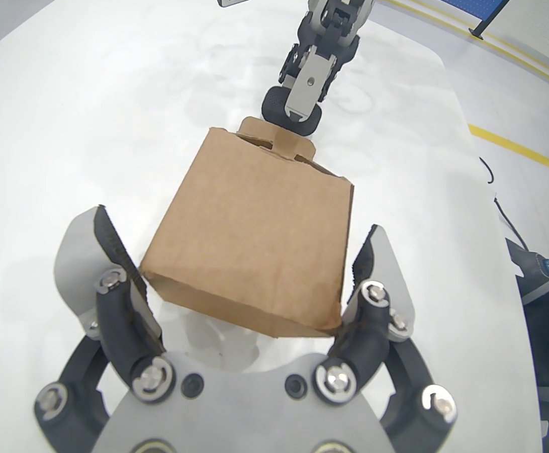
The z-distance from the camera to the carton seen at [252, 229] is 104mm.
The z-distance from the camera to the spot at pixel [9, 274] is 124mm.
From the viewpoint of this photo, the spot at pixel [385, 187] is 261mm away.
When the spot at pixel [450, 34] and the spot at pixel [235, 244] are compared by distance to the camera, the closer is the spot at pixel [235, 244].
The spot at pixel [212, 97] is at a depth of 237mm.
Taking depth into account, the carton seen at [252, 229] and the spot at pixel [450, 34] are 3283mm apart.
A string stretched from the spot at pixel [235, 244] to the spot at pixel [152, 26] would measure 323mm.
The distance from the camera to the spot at pixel [152, 26] is 257mm.
